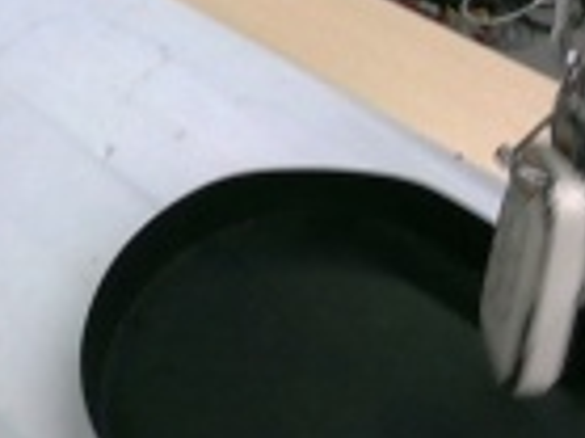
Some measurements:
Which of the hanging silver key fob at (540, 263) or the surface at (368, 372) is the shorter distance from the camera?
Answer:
hanging silver key fob at (540, 263)
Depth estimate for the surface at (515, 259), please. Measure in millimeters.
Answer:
232
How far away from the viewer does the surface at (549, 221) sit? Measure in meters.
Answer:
0.22
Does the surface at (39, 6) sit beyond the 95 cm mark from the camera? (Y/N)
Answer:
N
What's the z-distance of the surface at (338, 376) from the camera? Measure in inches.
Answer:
13
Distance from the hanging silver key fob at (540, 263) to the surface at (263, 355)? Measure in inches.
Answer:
5
